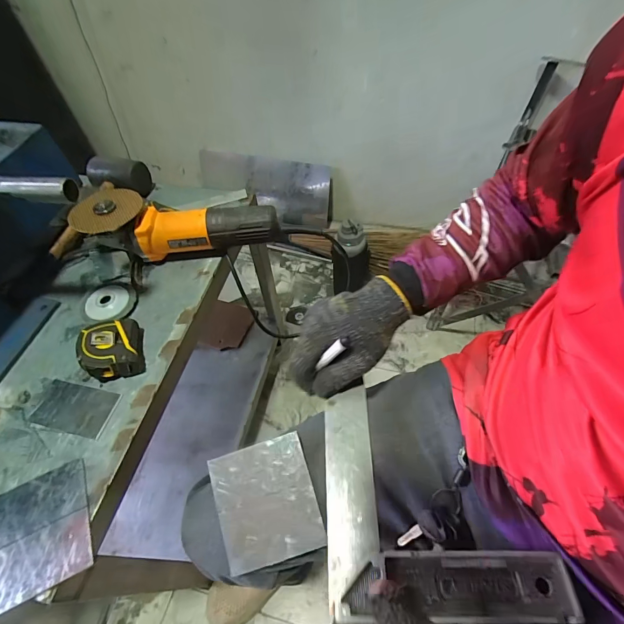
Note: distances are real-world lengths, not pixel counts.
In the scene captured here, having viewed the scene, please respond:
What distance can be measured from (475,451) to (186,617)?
732mm

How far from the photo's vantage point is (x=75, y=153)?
138.8 centimetres

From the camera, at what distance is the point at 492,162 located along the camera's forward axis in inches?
42.72

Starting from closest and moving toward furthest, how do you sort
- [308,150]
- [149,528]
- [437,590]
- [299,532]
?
[437,590] → [299,532] → [149,528] → [308,150]

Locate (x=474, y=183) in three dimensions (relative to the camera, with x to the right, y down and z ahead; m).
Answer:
(0.519, -0.413, 1.157)

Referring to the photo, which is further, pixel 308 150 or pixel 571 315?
pixel 308 150

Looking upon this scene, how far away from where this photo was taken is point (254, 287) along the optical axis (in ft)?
3.955

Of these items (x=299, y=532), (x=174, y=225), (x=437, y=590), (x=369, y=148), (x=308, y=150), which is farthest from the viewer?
(x=308, y=150)

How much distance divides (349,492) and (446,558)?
90mm

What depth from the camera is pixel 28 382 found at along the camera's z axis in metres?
0.460

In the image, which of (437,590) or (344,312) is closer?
(437,590)

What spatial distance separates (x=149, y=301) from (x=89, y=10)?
95.6 centimetres

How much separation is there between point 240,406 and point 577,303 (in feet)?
2.320

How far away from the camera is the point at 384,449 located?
388mm

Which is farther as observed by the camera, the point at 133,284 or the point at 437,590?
the point at 133,284

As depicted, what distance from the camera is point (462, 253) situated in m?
0.379

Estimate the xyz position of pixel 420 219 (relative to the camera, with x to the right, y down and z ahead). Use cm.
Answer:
(38.7, -32.9, 128.8)

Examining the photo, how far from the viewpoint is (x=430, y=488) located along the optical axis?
37.3 centimetres

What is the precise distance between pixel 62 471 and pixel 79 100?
4.255 feet

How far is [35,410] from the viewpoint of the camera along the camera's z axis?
434mm

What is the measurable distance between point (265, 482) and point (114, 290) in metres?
0.350

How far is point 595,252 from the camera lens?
24.0 cm

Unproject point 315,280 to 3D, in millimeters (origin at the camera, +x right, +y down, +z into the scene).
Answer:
(10, -107, 1225)
